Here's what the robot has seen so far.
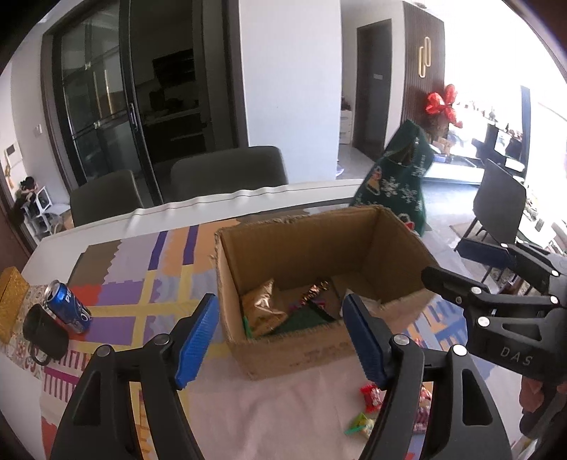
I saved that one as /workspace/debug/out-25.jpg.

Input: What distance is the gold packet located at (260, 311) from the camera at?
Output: 28.1 centimetres.
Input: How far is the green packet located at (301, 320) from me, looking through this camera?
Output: 29.1 centimetres.
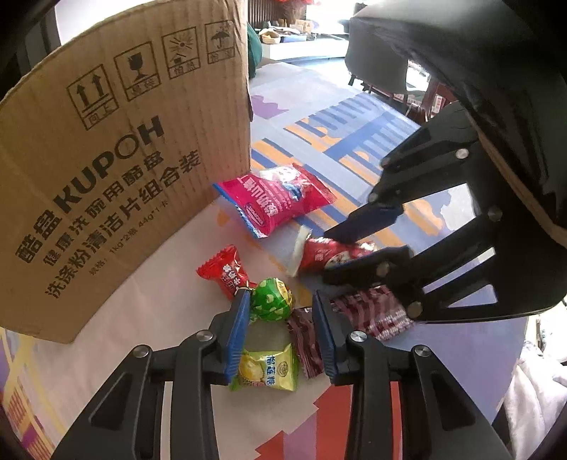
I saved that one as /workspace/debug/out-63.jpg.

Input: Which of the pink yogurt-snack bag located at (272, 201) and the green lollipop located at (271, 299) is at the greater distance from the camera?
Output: The pink yogurt-snack bag.
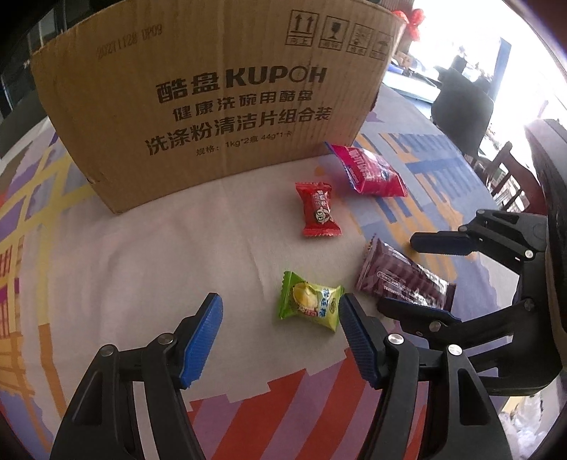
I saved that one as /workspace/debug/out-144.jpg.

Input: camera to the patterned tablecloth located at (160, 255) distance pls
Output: 13.5 centimetres.
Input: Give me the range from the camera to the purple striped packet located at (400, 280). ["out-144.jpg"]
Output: 13.7 centimetres.
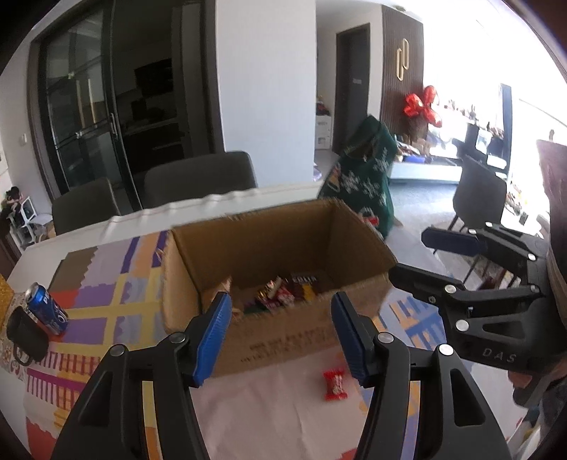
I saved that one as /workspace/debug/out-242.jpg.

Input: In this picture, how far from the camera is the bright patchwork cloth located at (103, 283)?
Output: 35.8 centimetres.
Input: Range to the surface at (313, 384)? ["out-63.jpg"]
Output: 11.3 centimetres.
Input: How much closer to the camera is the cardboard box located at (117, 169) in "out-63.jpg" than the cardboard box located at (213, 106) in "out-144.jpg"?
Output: 2.6 centimetres.
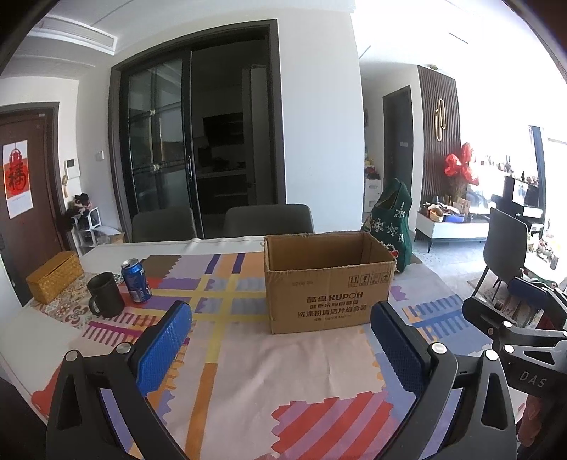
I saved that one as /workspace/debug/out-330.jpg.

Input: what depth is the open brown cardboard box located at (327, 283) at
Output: 34.7 centimetres.
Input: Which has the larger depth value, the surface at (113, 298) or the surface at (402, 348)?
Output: The surface at (113, 298).
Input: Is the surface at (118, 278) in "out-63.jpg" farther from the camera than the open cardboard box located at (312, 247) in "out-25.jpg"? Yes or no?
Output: No.
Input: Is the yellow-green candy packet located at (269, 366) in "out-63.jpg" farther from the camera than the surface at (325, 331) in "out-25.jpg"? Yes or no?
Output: No.
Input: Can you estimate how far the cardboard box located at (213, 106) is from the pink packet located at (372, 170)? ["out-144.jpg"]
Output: 12.7 centimetres.
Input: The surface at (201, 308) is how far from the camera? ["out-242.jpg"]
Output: 31.3 centimetres.
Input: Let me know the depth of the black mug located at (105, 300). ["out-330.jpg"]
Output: 39.6 centimetres.
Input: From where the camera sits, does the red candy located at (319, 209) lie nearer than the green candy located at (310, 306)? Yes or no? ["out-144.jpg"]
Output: No.
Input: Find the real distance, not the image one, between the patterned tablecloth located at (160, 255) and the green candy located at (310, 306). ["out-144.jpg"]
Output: 10.6 centimetres.
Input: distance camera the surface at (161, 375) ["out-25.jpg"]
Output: 5.5 centimetres.
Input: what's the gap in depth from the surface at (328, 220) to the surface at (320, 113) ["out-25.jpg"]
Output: 90.6 centimetres.
